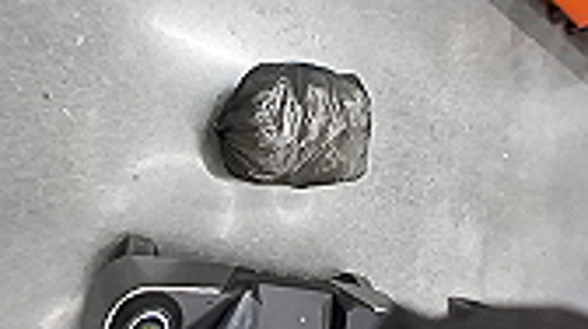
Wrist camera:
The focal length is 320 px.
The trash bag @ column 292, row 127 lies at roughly 63.0 centimeters from the camera.
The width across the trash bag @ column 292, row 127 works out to 31.8 centimeters.
